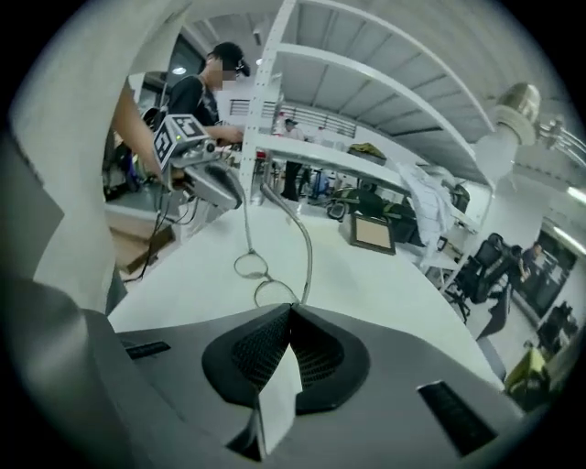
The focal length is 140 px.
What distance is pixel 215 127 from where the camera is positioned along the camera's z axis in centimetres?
48.5

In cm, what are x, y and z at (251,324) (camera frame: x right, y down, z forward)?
(-2.4, 5.3, 7.1)

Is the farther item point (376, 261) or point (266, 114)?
point (266, 114)

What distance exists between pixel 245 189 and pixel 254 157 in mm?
131

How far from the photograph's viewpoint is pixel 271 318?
0.084 meters

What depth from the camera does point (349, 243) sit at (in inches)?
15.31

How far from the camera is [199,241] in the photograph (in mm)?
255

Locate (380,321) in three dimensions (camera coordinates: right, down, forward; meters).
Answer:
(0.135, 0.134, 0.170)

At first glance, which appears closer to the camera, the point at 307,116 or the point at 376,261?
the point at 376,261

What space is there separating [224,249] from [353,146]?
0.977 metres

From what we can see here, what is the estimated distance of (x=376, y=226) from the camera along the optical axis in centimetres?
40.6

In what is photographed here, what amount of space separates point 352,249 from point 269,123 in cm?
568.1

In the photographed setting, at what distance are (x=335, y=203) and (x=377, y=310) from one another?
81.8 centimetres

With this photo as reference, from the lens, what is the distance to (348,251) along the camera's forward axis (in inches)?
13.54

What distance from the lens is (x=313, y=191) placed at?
385.3 cm

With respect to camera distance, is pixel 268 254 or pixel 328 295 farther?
pixel 268 254

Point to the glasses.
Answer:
(260,274)

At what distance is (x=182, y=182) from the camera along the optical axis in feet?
0.623
